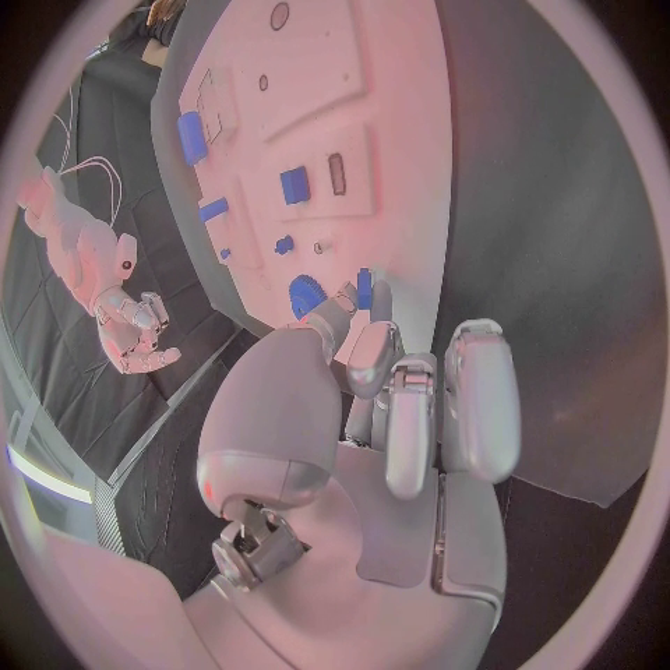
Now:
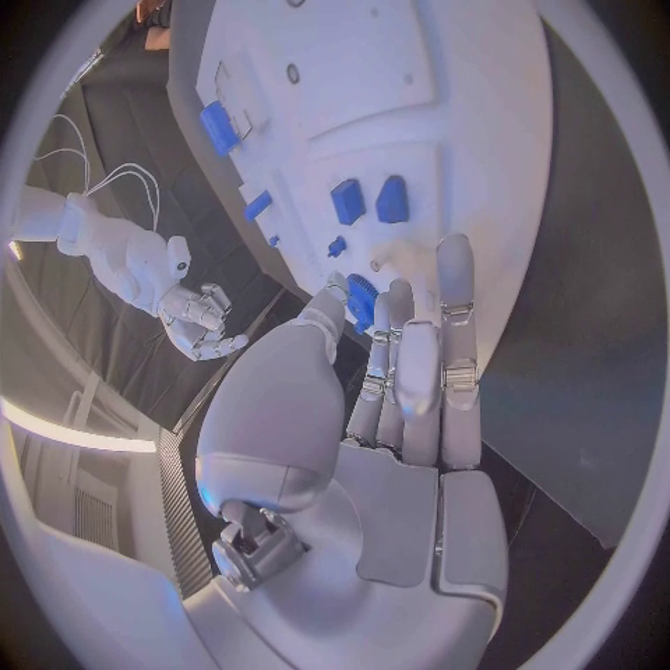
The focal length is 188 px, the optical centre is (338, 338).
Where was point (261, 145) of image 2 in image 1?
[226, 154]
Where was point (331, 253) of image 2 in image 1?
[277, 249]
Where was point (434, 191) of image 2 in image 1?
[366, 158]
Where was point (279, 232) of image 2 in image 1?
[231, 243]
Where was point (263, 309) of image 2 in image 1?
[211, 355]
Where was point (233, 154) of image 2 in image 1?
[198, 166]
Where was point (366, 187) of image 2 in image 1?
[311, 171]
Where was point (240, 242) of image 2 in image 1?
[193, 280]
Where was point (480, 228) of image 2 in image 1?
[407, 183]
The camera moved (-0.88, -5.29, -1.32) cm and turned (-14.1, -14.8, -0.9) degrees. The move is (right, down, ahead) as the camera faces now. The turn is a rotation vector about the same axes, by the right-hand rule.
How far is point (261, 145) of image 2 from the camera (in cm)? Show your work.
In image 1: (226, 154)
Lens distortion: too large to triangulate
Estimated depth ~ 16.5 cm
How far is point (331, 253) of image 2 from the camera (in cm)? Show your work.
In image 1: (277, 249)
Lens distortion: too large to triangulate
Estimated depth ~ 18.8 cm
